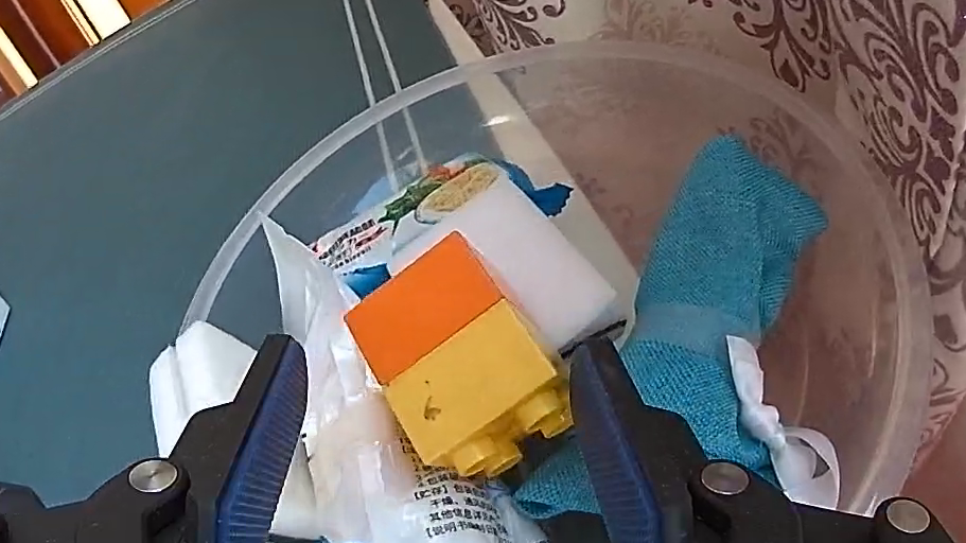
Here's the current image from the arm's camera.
If this image were projected onto a see-through screen, is the teal cloth at (736, 229) on the left or right for viewers on the projector's side?
[a] left
[b] right
b
If the teal cloth at (736, 229) were slid sideways to the nearer side edge of the photo, which edge would it reach, right or left?
[a] right
[b] left
a
Picture a shutter sliding down over the image from the top. Which gets covered first: the orange-and-yellow block at (471, 382) or the white sponge block at (559, 292)?
[a] the orange-and-yellow block
[b] the white sponge block
b
